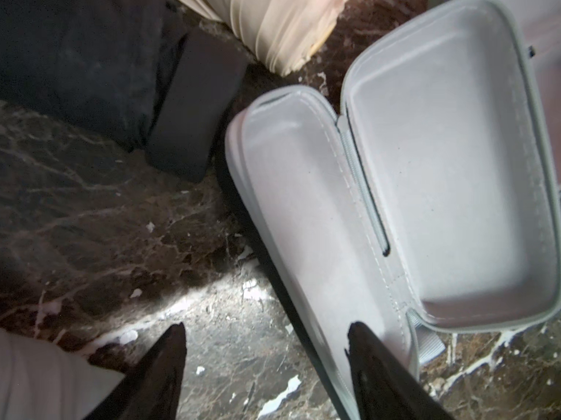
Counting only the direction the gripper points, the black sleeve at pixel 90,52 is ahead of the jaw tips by 2.3 cm.
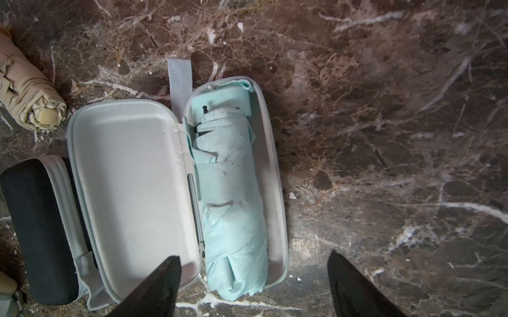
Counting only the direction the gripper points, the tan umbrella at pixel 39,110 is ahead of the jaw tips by 15.0 cm.
